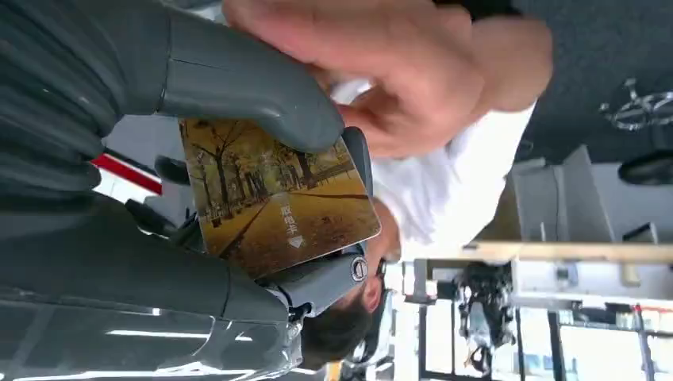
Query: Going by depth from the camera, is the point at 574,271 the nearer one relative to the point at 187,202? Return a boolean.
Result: false
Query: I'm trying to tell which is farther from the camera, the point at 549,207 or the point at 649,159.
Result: point at 549,207
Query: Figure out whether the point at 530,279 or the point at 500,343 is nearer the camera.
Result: point at 530,279
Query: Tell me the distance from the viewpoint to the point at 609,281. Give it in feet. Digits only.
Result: 6.4
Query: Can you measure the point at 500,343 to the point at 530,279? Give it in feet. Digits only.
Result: 4.5
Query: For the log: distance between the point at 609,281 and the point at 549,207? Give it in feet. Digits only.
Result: 1.7
